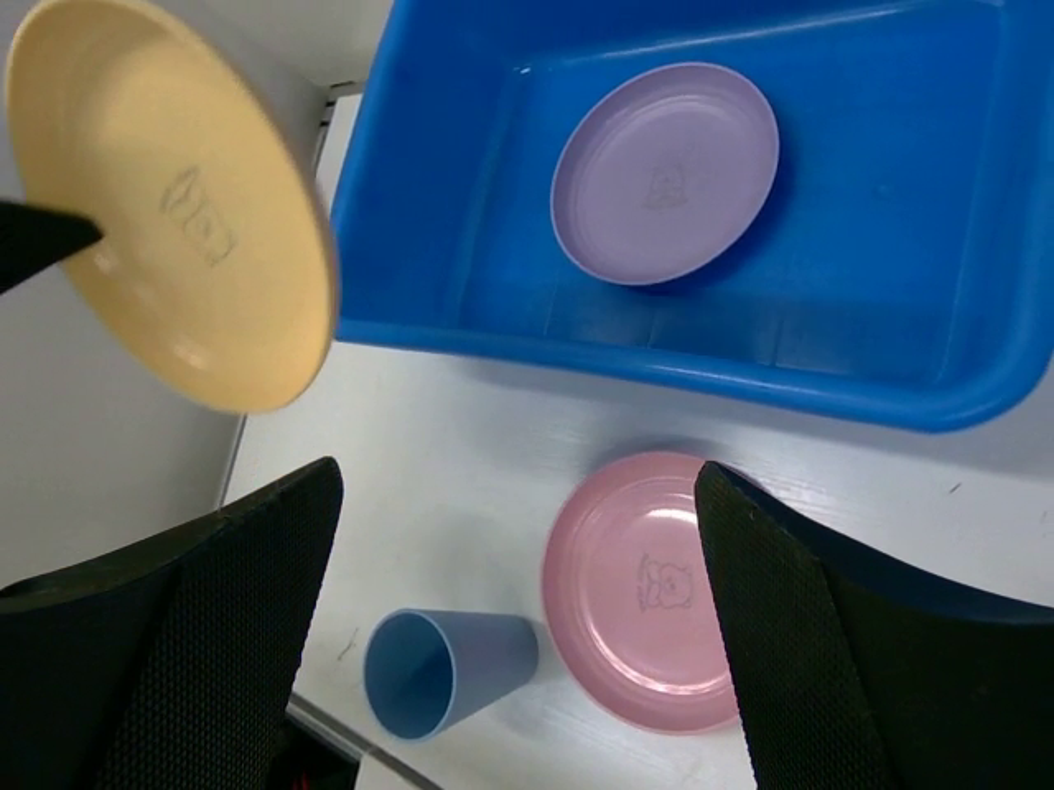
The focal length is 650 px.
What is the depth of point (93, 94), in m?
0.304
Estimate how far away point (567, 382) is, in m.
0.575
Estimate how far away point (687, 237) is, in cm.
52.6
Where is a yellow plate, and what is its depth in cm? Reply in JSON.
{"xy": [140, 132], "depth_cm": 30.9}
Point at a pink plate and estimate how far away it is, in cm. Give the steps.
Position in the image: (628, 599)
Opposite edges: (613, 464), (651, 730)
Size in the image = √((651 - 613)² + (730 - 464)²) = 269 px
True size ≈ 19.4 cm
Depth = focal length × true size / size in the image = 650 × 19.4 / 269 = 46.9 cm
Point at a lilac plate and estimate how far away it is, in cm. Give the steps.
Position in the image: (664, 176)
Opposite edges: (576, 263), (753, 86)
Size in the image = √((753 - 576)² + (263 - 86)²) = 250 px
True size ≈ 19.7 cm
Depth = focal length × true size / size in the image = 650 × 19.7 / 250 = 51.2 cm
